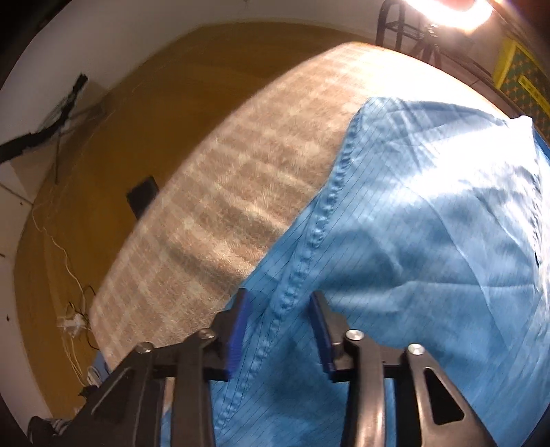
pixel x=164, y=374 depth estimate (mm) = 60
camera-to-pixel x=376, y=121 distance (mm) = 147
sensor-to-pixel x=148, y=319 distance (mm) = 146
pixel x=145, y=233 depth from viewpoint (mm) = 173
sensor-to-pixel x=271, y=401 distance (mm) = 104
